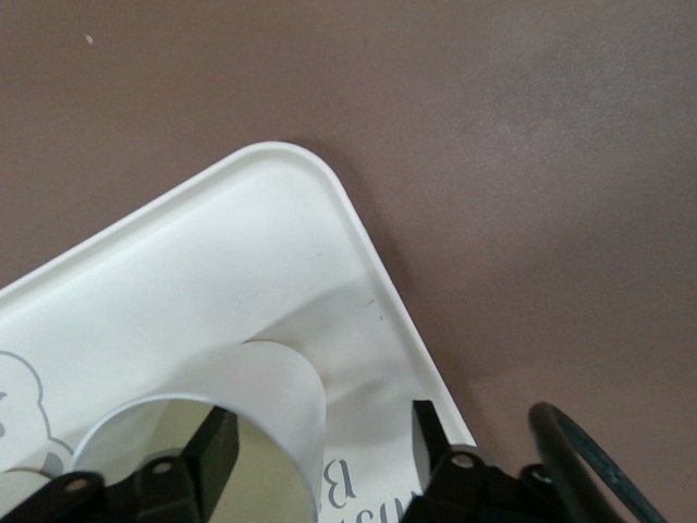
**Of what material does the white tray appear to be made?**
The white tray appears to be made of smooth plastic.

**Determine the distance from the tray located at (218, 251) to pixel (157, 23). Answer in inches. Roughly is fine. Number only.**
4

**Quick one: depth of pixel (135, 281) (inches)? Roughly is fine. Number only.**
8

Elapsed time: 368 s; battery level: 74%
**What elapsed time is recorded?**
The recorded elapsed time is 368 s.

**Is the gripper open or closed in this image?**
It appears open.

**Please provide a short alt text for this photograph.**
A robot gripper reaches toward a white cylindrical object on a white tray with rounded corners, set against a plain brown surface.

